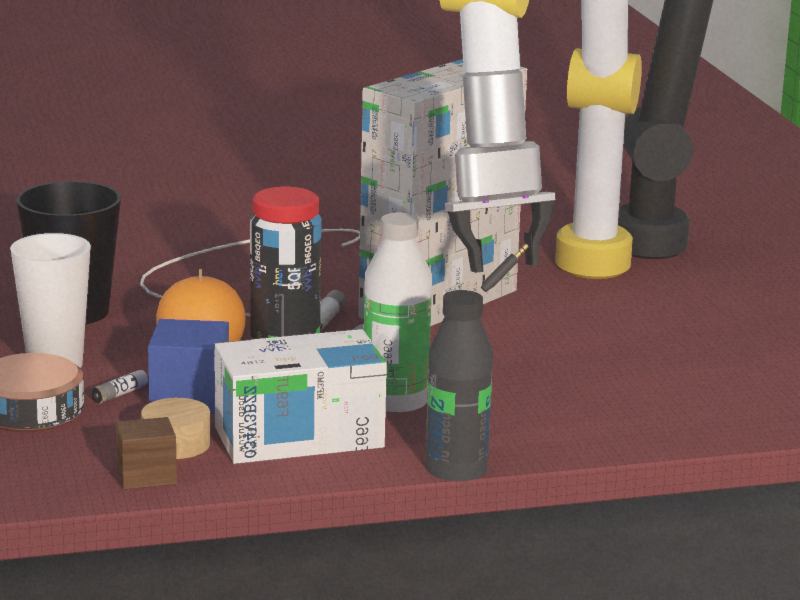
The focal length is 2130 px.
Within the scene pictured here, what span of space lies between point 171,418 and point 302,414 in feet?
0.336

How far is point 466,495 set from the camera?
163.2 cm

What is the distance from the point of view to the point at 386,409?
173.8 centimetres

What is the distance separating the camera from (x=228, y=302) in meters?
1.796

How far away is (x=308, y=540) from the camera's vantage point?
3098 millimetres

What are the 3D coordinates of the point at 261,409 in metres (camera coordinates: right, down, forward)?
(-0.106, 0.084, 1.633)

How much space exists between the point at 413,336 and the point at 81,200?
1.243 feet

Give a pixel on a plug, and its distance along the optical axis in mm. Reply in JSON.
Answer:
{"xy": [502, 270], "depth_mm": 1630}

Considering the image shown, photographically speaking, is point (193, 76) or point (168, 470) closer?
point (168, 470)

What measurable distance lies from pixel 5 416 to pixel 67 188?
305 millimetres

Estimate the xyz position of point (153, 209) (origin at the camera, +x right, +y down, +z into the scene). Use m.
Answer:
(-0.251, -0.092, 2.173)

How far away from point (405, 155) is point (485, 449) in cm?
31.5

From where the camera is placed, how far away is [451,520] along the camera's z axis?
3166 millimetres

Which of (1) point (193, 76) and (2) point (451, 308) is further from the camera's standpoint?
(1) point (193, 76)

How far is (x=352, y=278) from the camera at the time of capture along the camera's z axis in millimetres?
2010

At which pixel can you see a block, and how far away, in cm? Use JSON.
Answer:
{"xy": [185, 359], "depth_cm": 170.8}

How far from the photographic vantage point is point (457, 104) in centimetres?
184.8

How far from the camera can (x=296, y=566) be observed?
9.929 feet

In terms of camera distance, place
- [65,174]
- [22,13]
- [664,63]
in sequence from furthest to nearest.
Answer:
[22,13], [65,174], [664,63]
